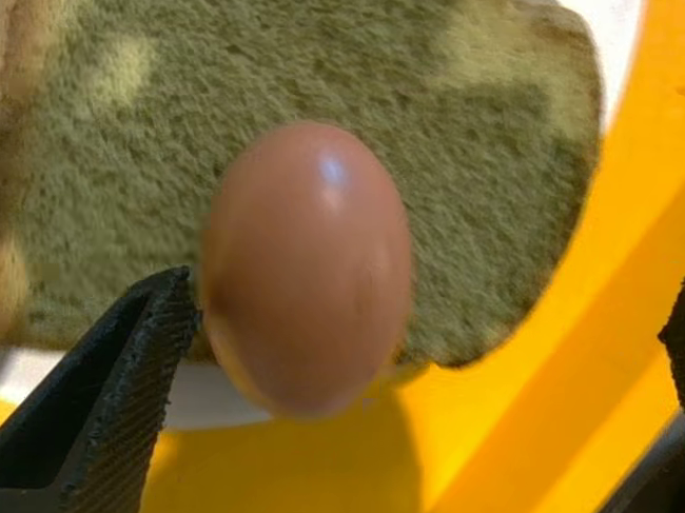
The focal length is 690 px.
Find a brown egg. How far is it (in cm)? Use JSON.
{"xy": [304, 269], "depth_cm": 11.9}
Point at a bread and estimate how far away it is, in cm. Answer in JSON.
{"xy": [163, 56], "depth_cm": 12.7}
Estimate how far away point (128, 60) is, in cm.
12.5
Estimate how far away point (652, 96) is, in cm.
20.5
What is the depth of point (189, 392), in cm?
16.7
